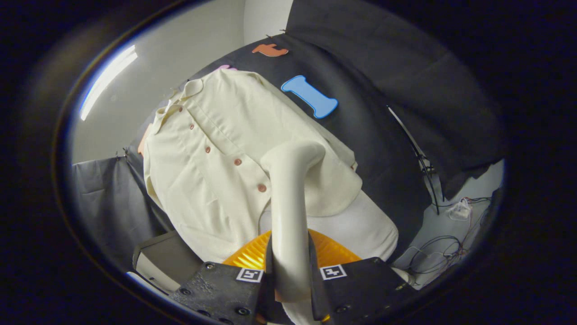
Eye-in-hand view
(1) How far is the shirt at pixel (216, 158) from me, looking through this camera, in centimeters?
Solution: 26.1 centimeters.
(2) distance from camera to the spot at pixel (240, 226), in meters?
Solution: 0.233 meters.
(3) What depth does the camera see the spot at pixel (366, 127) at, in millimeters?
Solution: 604 millimeters.
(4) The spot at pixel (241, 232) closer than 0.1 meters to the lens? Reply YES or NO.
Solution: NO.
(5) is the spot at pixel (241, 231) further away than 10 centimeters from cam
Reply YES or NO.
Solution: YES.
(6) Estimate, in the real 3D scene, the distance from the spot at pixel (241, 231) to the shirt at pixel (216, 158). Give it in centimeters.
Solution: 16.4 centimeters.
